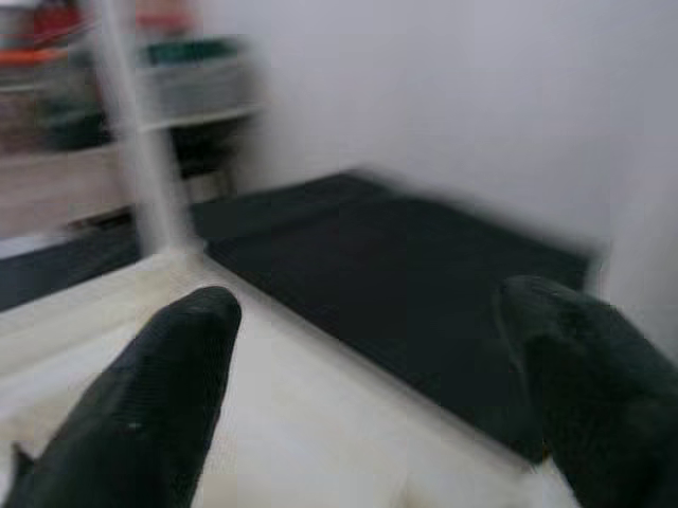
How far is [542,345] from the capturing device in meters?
0.076

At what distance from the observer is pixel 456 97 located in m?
0.757

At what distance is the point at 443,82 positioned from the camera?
30.14 inches

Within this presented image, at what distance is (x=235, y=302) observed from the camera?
0.096m

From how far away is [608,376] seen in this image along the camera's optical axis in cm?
6.5

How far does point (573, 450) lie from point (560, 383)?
0.034 ft

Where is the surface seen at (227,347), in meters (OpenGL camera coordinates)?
(-0.023, -0.019, -0.088)

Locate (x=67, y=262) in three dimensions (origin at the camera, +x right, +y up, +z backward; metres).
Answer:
(-0.503, -0.017, -0.784)

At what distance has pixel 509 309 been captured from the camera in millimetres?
89

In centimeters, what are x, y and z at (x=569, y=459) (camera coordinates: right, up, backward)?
(3.7, -3.4, -7.0)

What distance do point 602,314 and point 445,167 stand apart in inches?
30.57

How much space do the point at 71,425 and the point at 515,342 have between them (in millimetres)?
78

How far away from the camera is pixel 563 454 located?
0.072 metres

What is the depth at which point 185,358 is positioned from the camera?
73 millimetres

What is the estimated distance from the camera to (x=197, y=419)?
0.072 meters
